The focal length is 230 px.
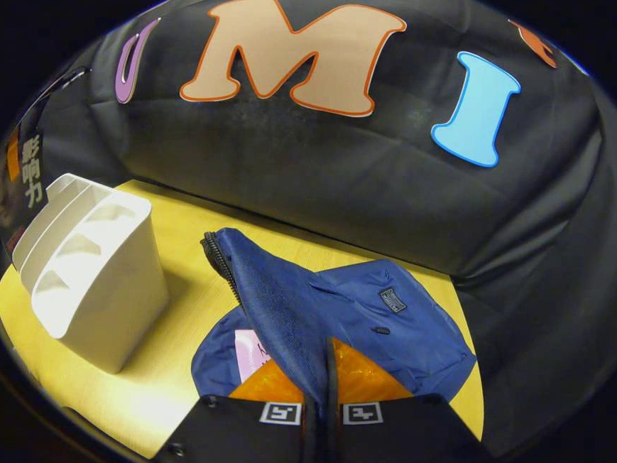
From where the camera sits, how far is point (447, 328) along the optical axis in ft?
0.89

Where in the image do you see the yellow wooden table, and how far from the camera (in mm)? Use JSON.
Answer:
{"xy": [187, 224], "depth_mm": 504}

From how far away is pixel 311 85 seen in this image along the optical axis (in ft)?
1.07

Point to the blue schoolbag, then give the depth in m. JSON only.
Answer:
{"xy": [393, 324], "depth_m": 0.283}

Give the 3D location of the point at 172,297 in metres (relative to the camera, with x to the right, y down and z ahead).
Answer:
(-0.236, 0.123, 0.323)

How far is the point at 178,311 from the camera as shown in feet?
0.99

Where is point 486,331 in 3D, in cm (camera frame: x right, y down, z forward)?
(61.9, 38.8, 54.0)

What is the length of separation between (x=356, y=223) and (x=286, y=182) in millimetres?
185

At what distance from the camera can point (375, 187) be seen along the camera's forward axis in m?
0.44

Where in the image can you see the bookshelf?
(95, 281)

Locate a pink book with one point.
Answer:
[249,351]

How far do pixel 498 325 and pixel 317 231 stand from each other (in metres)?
0.71

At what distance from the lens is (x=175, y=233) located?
465mm

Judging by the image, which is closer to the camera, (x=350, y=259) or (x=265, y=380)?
(x=265, y=380)

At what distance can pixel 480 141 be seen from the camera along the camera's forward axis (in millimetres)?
320

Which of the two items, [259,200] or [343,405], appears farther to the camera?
[259,200]

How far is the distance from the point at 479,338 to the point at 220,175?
1009 millimetres

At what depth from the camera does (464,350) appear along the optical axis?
231 mm

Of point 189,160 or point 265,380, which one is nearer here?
point 265,380

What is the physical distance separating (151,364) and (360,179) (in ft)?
1.69

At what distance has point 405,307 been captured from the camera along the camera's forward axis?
1.019 feet
